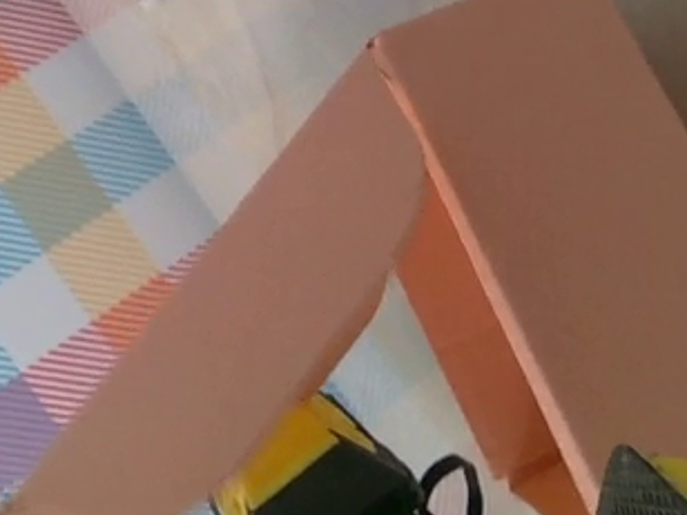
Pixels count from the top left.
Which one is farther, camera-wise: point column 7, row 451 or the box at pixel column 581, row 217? I'd go with point column 7, row 451.
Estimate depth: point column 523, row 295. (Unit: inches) Roughly 5.8 inches from the viewpoint.
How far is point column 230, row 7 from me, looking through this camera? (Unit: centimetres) Approximately 41.5 centimetres.
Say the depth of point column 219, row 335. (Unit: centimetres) Somewhere near 17.0 centimetres.
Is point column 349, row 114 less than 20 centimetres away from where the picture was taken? Yes
